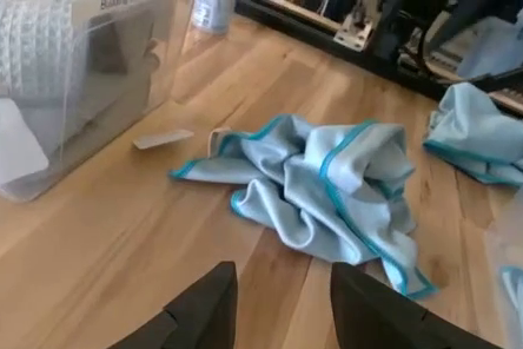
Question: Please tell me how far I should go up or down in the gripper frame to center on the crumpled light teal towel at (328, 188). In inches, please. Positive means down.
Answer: +1.1

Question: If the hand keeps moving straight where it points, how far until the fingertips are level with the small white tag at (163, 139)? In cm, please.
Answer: 24.2

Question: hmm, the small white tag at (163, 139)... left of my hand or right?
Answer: left

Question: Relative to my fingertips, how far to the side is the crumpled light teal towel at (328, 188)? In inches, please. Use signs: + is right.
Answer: +1.9

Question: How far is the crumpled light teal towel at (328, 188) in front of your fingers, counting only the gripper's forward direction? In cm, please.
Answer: 19.5

